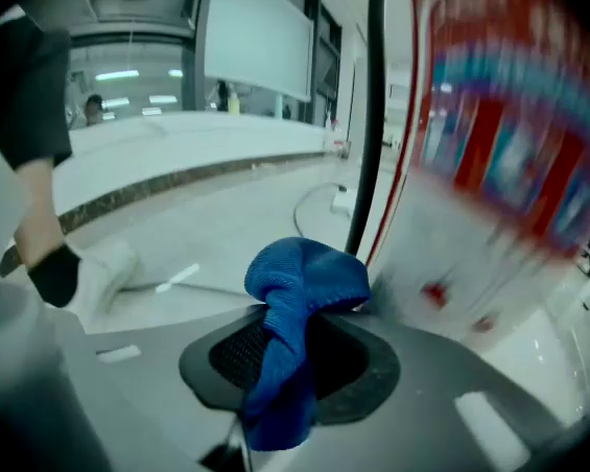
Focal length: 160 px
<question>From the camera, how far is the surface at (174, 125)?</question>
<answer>581 millimeters</answer>
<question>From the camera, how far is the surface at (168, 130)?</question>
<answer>564 millimeters</answer>
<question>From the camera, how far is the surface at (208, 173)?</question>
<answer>847 millimeters</answer>
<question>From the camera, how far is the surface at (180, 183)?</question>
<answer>723 millimeters</answer>
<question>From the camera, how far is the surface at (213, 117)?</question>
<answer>730 millimeters</answer>
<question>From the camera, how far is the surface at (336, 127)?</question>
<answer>1730 millimeters</answer>
